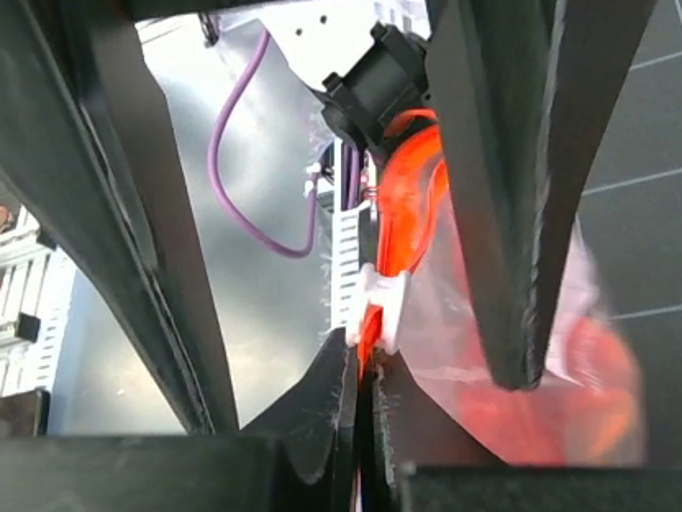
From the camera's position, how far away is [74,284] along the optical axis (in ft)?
2.42

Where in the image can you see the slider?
(386, 301)

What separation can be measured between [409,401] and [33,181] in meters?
0.06

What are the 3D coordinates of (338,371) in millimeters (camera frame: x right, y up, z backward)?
(0, -20, -111)

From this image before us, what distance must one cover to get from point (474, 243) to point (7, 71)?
0.240 feet

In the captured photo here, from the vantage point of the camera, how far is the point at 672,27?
1.663 feet

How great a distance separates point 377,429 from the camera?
0.284 feet

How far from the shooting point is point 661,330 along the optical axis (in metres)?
0.42

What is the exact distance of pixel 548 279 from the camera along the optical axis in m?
0.10

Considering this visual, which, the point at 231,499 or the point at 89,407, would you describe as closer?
the point at 231,499

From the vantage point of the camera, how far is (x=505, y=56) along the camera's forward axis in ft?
0.28

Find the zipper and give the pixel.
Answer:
[412, 199]

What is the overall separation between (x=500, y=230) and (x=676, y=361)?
1.242ft

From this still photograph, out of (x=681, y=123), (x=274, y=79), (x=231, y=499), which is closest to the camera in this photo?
(x=231, y=499)

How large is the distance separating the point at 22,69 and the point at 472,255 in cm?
7.4

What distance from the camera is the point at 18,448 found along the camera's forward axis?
0.04 m

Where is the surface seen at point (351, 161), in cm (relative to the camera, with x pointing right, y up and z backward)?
(1.1, 9.0, -61.5)

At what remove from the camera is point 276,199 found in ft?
2.10

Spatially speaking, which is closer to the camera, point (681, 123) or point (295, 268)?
point (681, 123)
